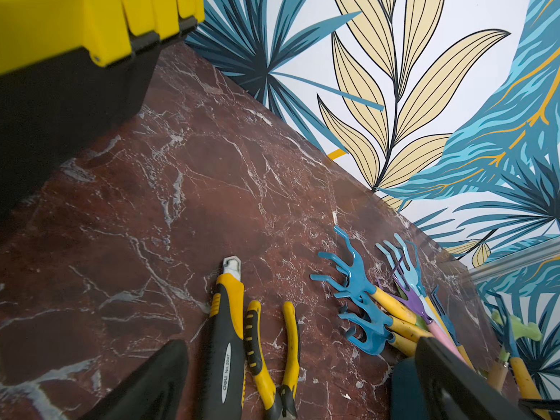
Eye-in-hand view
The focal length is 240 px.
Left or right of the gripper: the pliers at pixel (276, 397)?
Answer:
left
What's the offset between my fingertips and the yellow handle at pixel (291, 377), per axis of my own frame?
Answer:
1.0 cm to the left, 14.8 cm down, 7.6 cm forward
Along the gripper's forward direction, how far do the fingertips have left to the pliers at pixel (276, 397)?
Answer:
~5.8 cm
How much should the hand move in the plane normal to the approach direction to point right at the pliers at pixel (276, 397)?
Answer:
2.2 cm to the left, 14.4 cm down
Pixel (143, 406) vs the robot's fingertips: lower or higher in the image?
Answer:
lower
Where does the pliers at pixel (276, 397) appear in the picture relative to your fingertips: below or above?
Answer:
below
